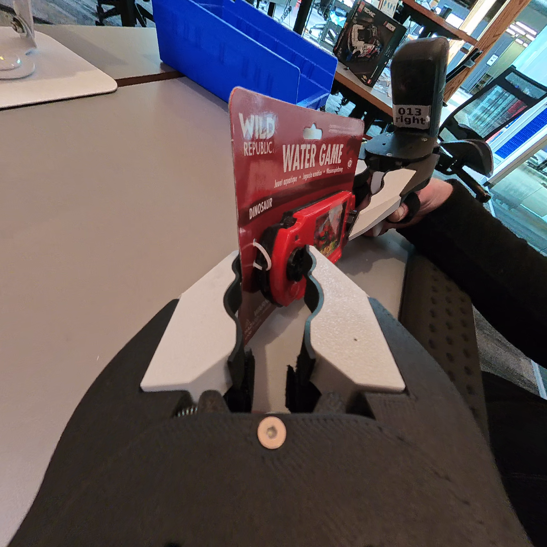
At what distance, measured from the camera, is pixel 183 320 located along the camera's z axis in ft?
0.269

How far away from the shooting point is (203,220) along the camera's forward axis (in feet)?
0.848

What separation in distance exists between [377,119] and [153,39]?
1.413 metres

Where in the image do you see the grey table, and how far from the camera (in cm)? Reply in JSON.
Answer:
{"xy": [103, 207], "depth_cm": 22.5}

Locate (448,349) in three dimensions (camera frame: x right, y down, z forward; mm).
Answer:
(191, 82, 250)

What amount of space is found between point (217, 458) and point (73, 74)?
48.7 cm

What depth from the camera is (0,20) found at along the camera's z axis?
5.316ft

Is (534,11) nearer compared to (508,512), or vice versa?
(508,512)

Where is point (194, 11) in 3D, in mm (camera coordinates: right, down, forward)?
(-120, -398, 349)

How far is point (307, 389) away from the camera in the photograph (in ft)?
0.644

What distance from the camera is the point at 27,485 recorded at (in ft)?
0.396

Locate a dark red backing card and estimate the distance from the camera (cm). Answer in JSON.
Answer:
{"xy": [296, 165], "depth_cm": 14.3}

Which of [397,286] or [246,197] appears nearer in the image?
[246,197]

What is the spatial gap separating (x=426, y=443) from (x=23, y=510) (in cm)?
19.2

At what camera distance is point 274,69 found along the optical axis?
35.4 cm

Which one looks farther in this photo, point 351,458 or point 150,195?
point 150,195

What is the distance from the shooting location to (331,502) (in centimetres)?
4.0

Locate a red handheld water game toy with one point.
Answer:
(310, 234)

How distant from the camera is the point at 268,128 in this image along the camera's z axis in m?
0.109

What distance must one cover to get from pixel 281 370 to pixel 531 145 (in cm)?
453.3
